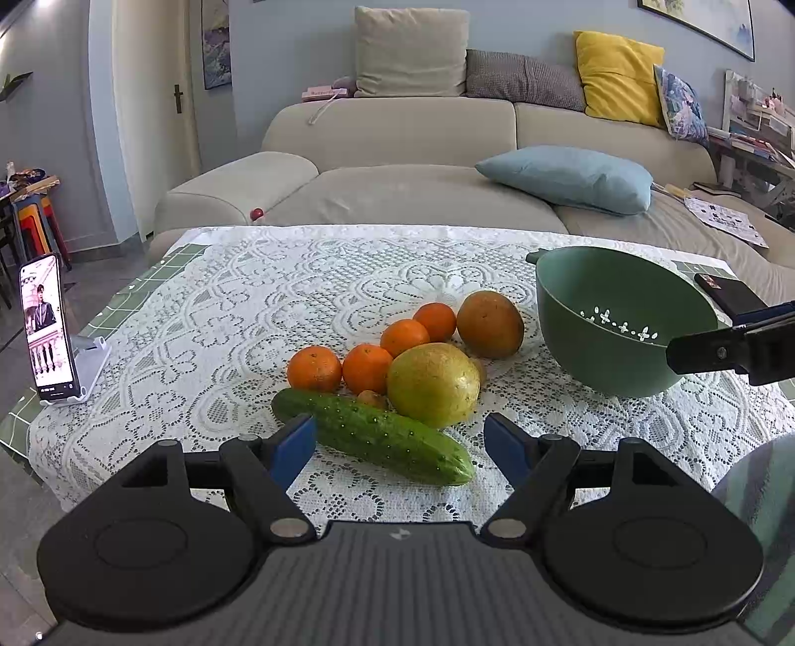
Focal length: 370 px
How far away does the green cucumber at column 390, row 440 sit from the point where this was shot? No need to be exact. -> about 24 centimetres
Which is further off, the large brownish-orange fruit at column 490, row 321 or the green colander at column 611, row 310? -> the green colander
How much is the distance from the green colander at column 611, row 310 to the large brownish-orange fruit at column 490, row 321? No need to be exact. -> about 19 centimetres
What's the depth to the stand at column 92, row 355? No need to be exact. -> about 35 centimetres
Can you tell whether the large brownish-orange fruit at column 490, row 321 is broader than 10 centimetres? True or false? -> false
